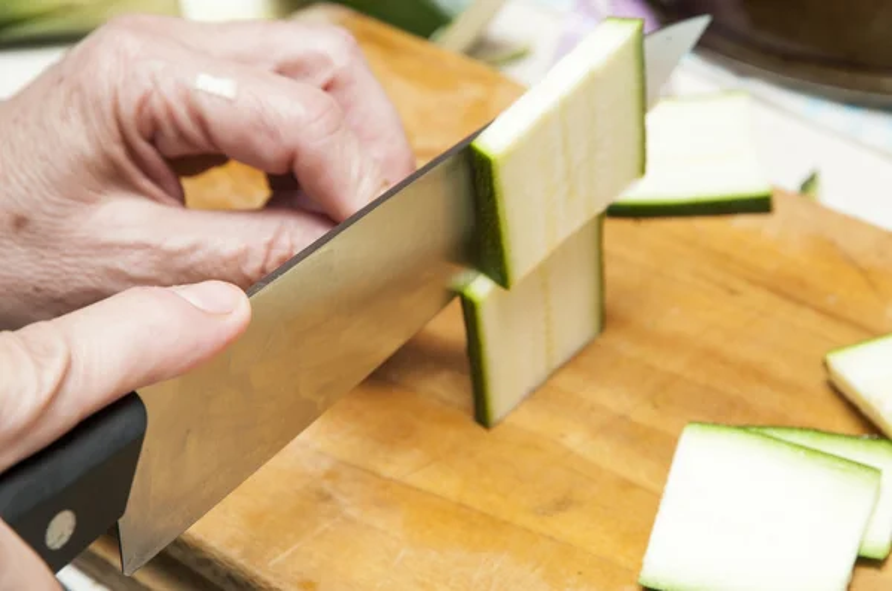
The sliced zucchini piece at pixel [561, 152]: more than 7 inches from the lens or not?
Yes.

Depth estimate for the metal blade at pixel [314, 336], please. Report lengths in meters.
Looks like 0.315 meters.

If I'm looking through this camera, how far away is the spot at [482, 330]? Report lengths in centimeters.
34.4 centimeters or so.

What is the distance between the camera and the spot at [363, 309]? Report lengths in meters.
About 0.327 meters from the camera.

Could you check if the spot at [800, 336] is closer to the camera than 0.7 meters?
Yes.

